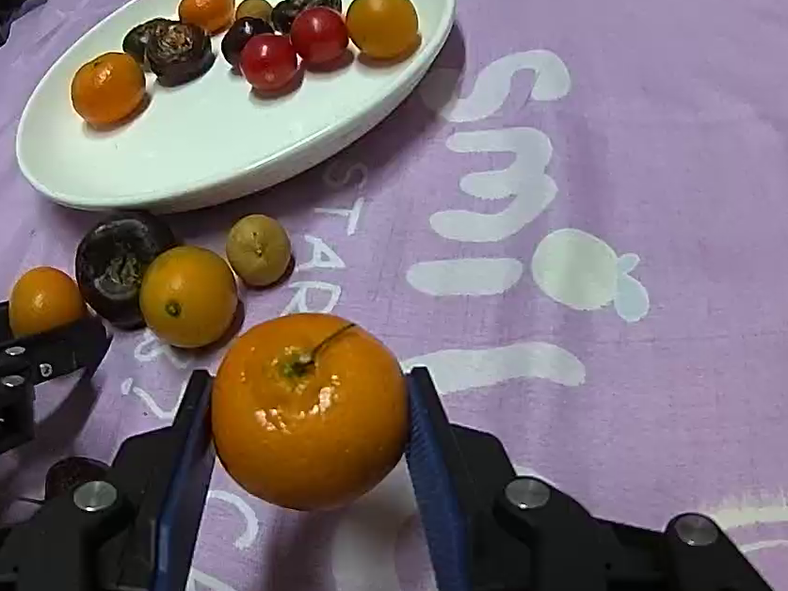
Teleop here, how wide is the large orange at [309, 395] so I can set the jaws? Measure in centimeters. 3.9 centimeters.
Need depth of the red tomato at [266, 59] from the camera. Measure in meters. 0.276 meters.
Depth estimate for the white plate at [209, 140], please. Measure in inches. 11.1 inches.
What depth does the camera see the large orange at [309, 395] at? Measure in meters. 0.107 meters.
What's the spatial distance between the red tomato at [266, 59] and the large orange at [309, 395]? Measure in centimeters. 20.7 centimeters.
